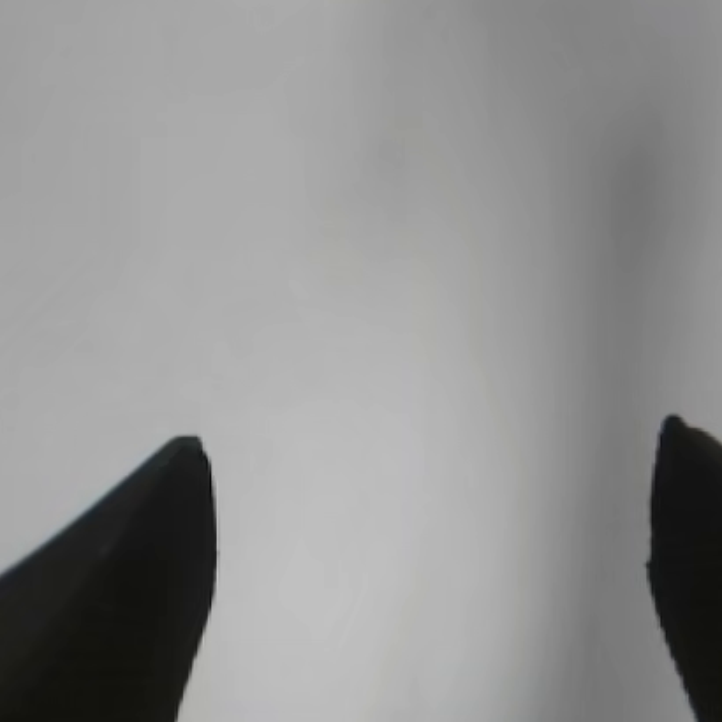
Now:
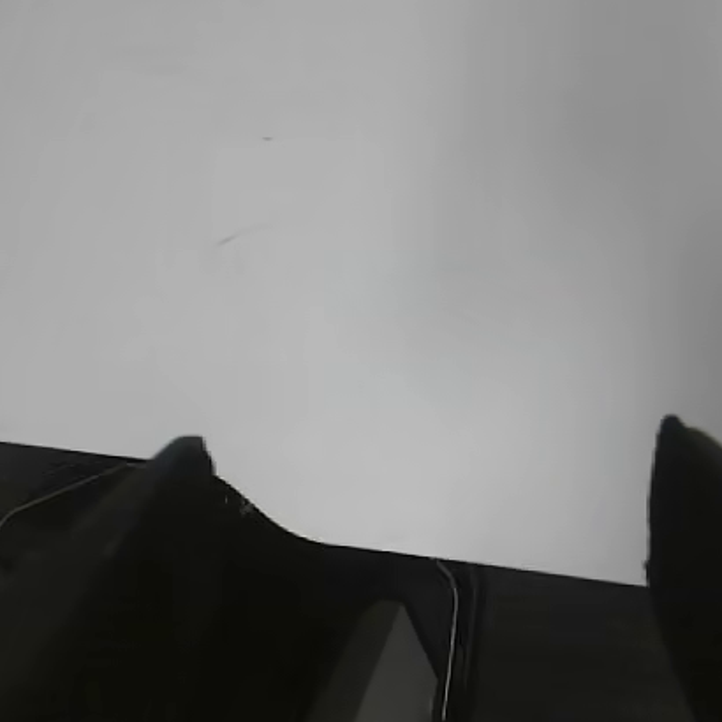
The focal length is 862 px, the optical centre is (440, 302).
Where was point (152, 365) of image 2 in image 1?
hidden
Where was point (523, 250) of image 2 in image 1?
[461, 526]
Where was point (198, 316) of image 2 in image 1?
hidden
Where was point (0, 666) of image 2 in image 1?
on the gripper
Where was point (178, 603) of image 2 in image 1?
on the gripper
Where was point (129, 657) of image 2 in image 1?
on the gripper
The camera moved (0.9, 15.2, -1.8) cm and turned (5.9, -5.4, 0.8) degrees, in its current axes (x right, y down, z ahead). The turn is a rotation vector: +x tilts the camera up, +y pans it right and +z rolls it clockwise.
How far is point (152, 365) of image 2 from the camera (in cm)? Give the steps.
Same point in image 1: hidden, so can't triangulate
Estimated depth ≈ 37.3 cm
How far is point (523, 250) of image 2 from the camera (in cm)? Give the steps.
Same point in image 1: (461, 526)
Lens distortion: small
With the camera's turn undone = (461, 526) rotated by (-5.9, 5.4, -0.8) degrees = (549, 625)
Disparity in y = 625 - 250 = 375 px
Pixels from centre = 625 - 302 = 323 px
Depth = (focal length · move down - pixels from centre · move ahead) / disparity = (862 · 15.2 - 323 · (-1.8)) / 375 = (13102.4 - (-581.4)) / 375 = 13683.8 / 375 = 36.5 cm
